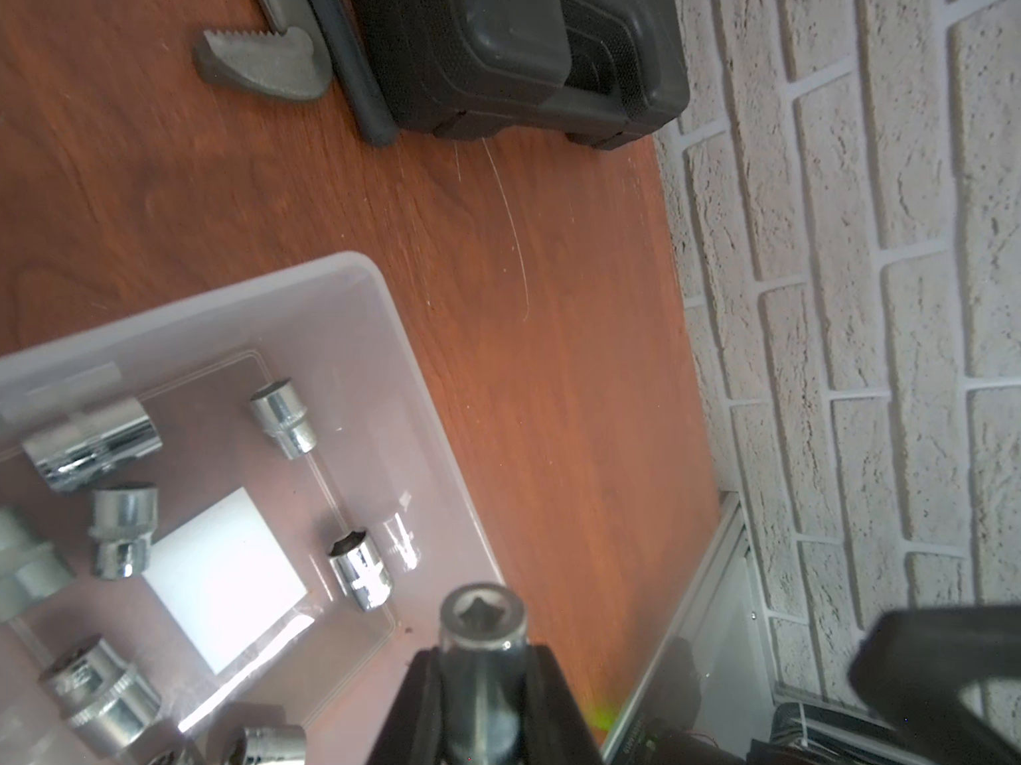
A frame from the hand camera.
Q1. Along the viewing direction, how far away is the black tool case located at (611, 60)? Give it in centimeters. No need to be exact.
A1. About 26 cm.

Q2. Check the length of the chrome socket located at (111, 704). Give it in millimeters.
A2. About 30 mm.

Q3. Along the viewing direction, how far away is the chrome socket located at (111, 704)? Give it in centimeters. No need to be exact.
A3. About 12 cm.

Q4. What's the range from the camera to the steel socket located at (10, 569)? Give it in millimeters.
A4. About 108 mm.

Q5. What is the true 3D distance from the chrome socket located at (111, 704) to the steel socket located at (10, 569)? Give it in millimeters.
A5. About 44 mm.

